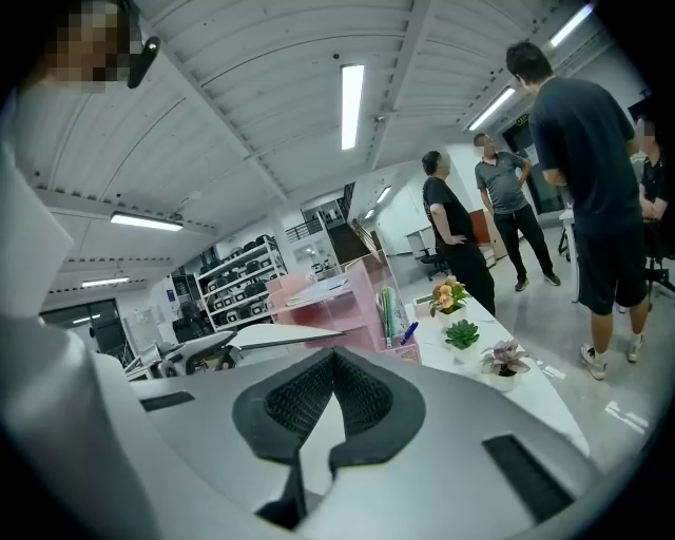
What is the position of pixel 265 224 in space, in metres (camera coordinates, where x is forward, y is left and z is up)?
(3.541, 1.672, 1.032)

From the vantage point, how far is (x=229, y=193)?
92.75 inches

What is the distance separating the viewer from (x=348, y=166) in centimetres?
302.2

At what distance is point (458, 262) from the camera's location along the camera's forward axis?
3.262 ft

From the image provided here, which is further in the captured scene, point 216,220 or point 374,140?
point 216,220

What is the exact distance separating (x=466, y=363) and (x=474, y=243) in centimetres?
107.8

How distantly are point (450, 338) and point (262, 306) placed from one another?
3.327 meters

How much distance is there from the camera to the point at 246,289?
302.9cm

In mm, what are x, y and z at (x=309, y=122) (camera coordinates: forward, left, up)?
(1629, 336, 1874)

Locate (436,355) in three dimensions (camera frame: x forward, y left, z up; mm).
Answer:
(324, -247, -218)

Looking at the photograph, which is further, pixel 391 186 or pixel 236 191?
pixel 391 186

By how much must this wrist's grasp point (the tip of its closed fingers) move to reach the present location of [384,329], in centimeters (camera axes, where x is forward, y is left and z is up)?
(28.7, -13.5, -11.1)

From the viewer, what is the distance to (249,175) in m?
2.192

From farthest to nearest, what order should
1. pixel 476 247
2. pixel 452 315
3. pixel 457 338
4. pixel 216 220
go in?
pixel 216 220
pixel 476 247
pixel 452 315
pixel 457 338

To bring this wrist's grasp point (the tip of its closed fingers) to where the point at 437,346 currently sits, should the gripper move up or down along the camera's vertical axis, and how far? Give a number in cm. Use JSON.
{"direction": "down", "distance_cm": 15.6}

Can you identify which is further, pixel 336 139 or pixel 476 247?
pixel 336 139

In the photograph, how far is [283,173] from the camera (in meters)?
2.530

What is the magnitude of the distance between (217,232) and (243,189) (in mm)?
1586

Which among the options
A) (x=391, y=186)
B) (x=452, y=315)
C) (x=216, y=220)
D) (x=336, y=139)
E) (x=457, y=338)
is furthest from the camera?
(x=391, y=186)

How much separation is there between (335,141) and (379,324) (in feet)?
9.239

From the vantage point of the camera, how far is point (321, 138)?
201.0 cm

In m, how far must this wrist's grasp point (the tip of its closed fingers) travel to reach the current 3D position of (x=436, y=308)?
0.413

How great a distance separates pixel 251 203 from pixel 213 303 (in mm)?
2393

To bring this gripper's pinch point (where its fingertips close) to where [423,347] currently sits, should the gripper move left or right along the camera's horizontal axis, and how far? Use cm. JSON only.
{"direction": "right", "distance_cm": 24.8}

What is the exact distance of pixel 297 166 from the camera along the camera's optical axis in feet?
8.142

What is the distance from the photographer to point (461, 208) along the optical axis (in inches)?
36.24

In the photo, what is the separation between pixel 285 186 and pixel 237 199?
3.193ft
